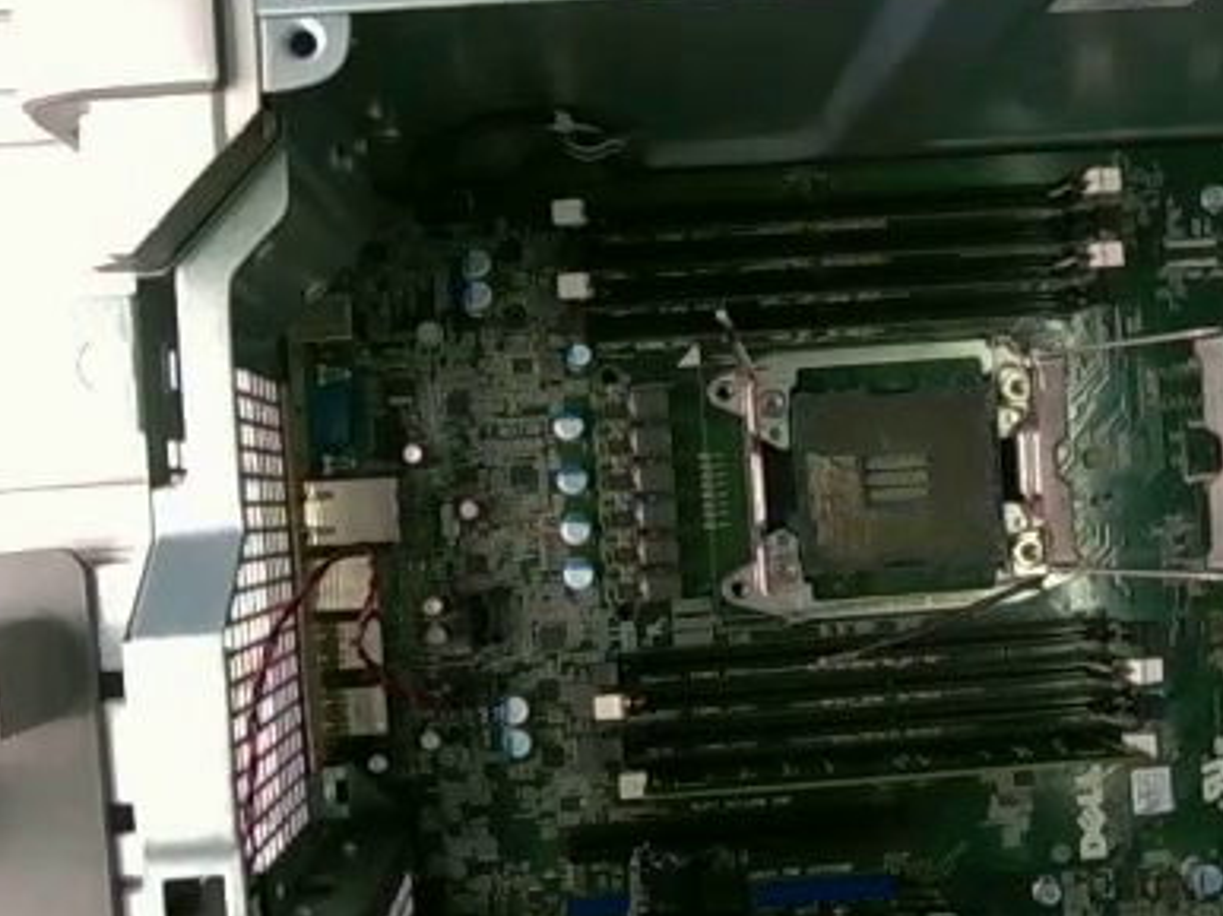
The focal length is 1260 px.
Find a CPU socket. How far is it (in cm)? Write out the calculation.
Location: (888, 454)
Opposite edges: (749, 488), (1024, 470)
Size in the image = √((1024 − 749)² + (488 − 470)²) = 276 px
Real size ≈ 7.9 cm
Distance = focal length × real size / size in the image = 1260 × 7.9 / 276 = 36.1 cm
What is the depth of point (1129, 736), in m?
0.34
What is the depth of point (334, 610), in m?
0.33
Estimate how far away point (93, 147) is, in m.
0.21
